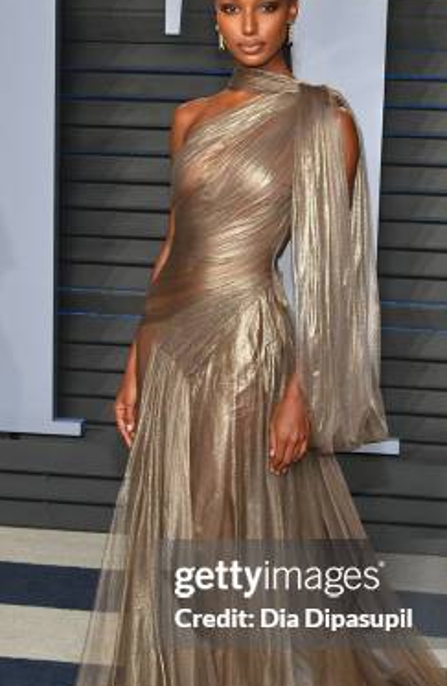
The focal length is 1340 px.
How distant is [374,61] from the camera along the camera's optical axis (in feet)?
15.5

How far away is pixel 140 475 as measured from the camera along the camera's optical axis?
2.92 metres

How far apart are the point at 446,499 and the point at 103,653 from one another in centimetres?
233

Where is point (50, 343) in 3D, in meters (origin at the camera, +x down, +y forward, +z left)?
(0.00, 5.02, 0.64)

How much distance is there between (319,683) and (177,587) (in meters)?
0.54

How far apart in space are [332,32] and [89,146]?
1.04m

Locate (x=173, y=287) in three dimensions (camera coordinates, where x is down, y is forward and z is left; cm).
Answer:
(-12, 297, 11)

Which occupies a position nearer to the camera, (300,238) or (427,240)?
(300,238)

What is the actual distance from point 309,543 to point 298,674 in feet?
1.09

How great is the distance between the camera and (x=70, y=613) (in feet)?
13.7

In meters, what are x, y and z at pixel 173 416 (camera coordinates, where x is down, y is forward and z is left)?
(0.16, 2.89, 0.11)

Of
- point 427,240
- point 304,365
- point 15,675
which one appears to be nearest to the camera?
point 304,365

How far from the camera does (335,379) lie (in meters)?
2.92

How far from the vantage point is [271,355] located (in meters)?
2.93

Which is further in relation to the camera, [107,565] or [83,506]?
[83,506]

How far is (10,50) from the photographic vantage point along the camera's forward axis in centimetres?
496

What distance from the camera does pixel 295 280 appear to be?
2.91 metres

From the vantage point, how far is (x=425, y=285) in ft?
16.3

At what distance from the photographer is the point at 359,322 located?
3.02 meters

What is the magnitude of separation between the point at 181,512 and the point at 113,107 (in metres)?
2.60

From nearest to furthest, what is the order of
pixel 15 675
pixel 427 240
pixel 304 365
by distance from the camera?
pixel 304 365
pixel 15 675
pixel 427 240

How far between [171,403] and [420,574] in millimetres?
2099

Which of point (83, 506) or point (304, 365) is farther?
point (83, 506)
